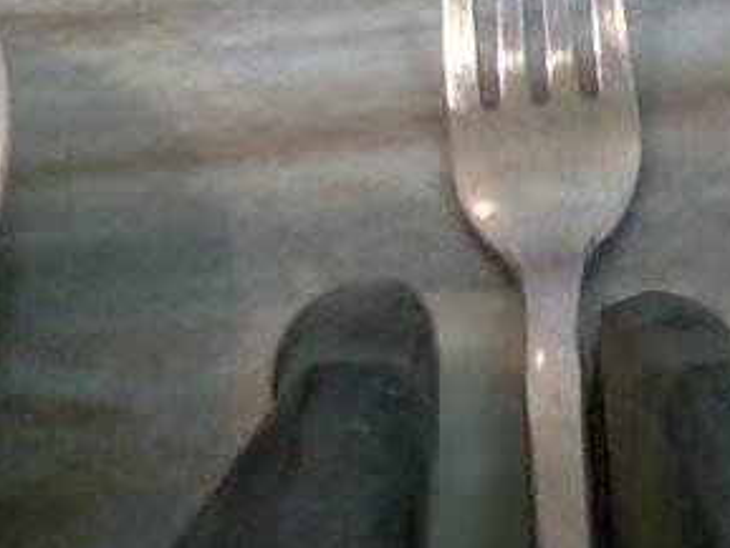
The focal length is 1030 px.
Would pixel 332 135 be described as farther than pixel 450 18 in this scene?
No

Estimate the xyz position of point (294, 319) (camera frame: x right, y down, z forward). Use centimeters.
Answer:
(-0.7, 0.5, 10.6)

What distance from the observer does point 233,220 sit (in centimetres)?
12.0

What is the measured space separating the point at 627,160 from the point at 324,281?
0.04 meters

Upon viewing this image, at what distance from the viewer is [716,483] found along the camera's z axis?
7.3 centimetres

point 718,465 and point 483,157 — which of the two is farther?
point 483,157

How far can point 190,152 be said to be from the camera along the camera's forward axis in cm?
12.9

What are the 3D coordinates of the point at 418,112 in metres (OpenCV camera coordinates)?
(0.007, -0.020, 0.124)

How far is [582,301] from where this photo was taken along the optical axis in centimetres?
11.5

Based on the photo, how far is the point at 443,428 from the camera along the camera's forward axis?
0.11 meters

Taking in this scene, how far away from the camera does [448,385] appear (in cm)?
11.1

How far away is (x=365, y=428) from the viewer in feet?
0.25

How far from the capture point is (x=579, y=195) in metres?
0.12

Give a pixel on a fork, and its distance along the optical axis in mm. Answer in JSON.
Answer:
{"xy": [536, 170], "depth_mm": 124}

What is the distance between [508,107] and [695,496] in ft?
0.23

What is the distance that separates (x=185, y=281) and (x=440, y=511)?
0.04 metres

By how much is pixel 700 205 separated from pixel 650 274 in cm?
1.0

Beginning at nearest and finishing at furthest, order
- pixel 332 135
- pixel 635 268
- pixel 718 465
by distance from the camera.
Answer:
pixel 718 465 < pixel 635 268 < pixel 332 135
